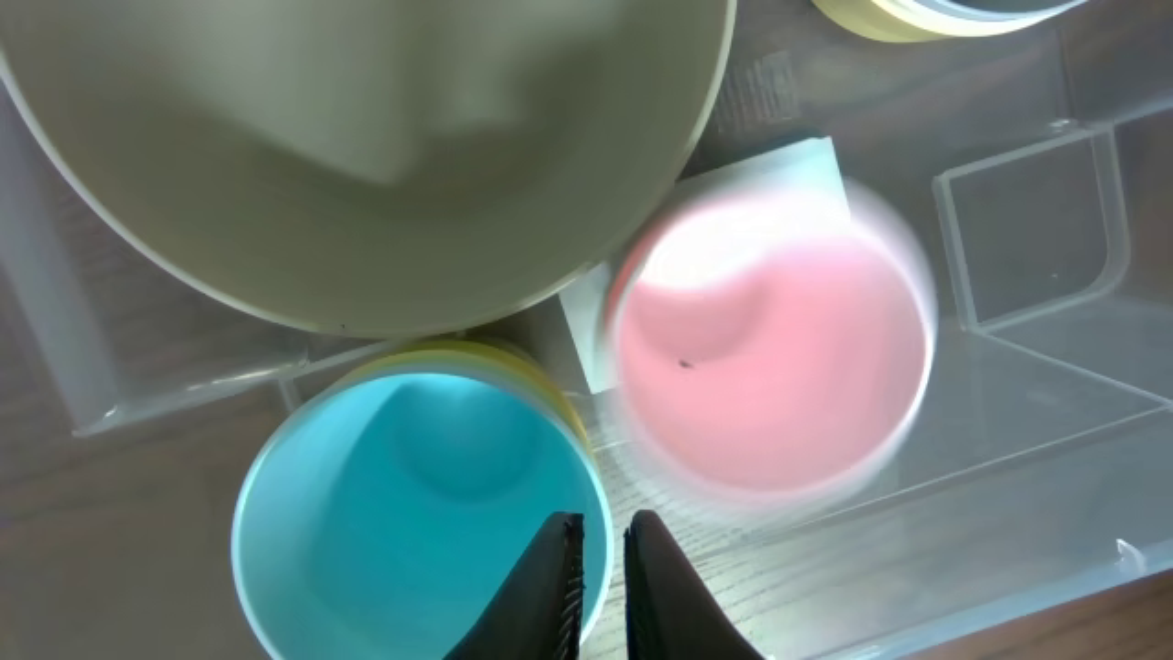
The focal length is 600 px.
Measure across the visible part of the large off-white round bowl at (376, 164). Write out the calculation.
Actual size ≈ 14.2 cm
Edges: (59, 167), (679, 167)
Size in pixels = 679 − 59 = 620 px
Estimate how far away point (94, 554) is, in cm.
24.7
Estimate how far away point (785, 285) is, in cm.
24.0
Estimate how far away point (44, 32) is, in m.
0.136
